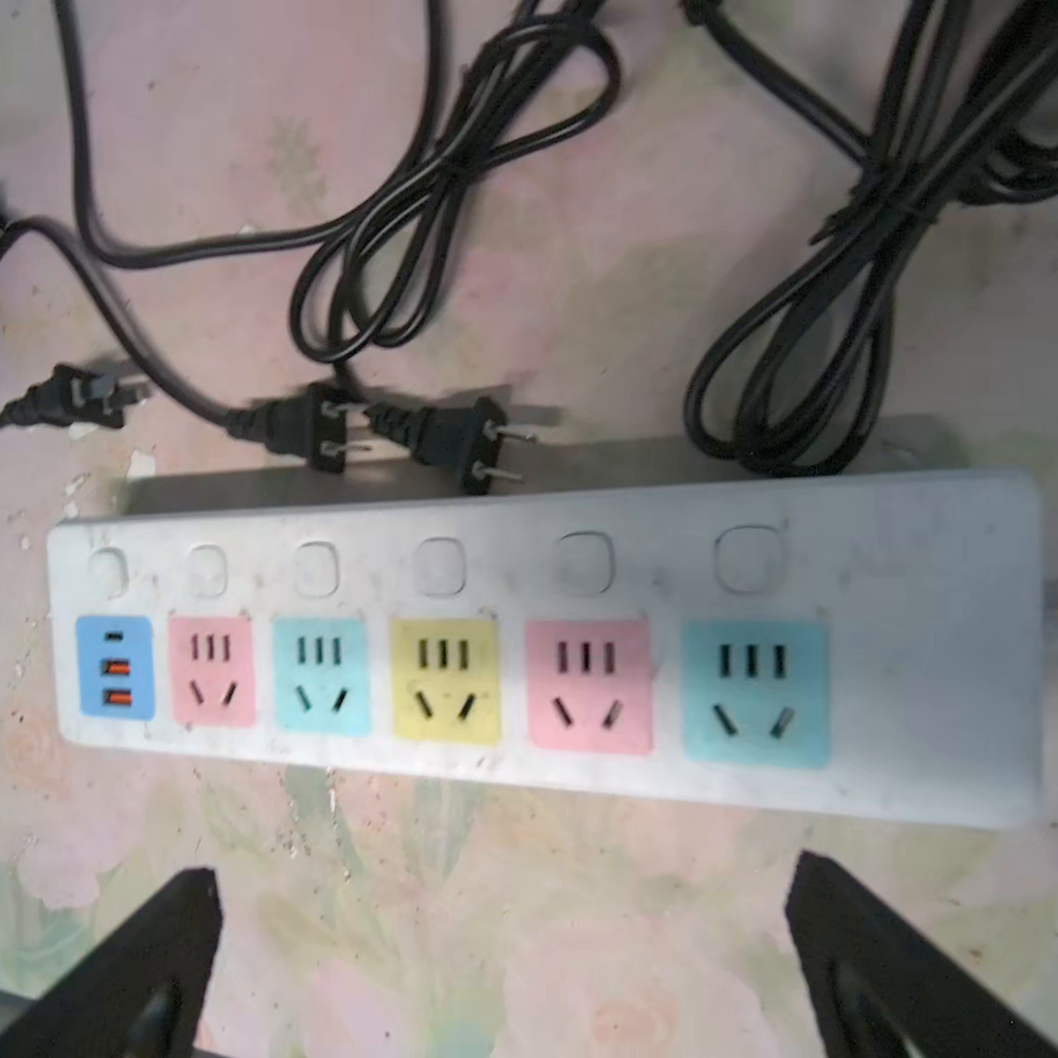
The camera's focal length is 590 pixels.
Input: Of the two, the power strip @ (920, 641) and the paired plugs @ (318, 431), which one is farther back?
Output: the paired plugs
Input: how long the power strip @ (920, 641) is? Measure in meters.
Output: 0.298 m
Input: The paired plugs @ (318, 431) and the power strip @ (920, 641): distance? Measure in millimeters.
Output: 178 mm
